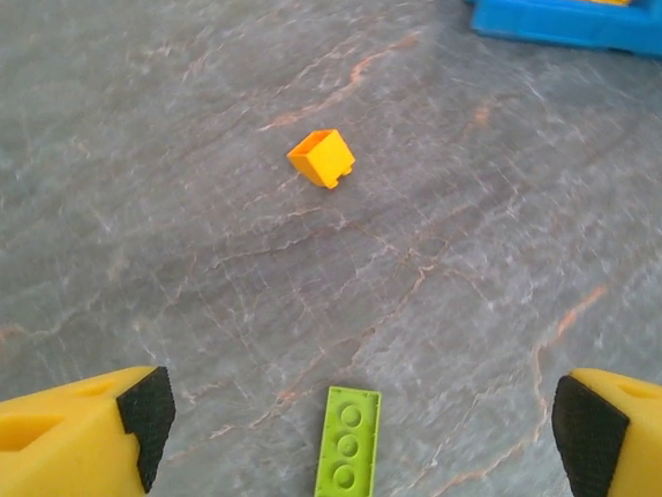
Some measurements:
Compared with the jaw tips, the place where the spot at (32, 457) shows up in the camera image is lower.
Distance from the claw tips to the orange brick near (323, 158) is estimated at 24.7 centimetres.
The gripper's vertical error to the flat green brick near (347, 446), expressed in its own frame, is 16.2 centimetres down.
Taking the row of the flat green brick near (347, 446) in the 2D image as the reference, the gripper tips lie above it.
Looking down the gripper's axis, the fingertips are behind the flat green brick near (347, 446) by 11.1 centimetres.
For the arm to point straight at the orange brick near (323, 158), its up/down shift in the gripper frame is 2.9 centimetres down.
